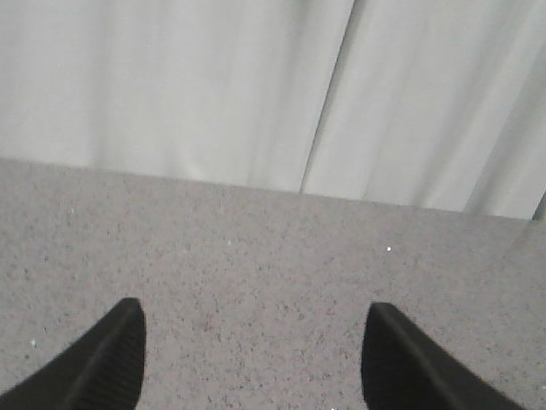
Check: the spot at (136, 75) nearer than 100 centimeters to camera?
Yes
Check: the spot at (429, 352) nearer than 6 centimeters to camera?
No
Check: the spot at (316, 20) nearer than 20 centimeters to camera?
No
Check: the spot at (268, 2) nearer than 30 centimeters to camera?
No
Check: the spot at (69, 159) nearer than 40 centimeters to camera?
No
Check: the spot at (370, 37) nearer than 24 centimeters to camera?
No
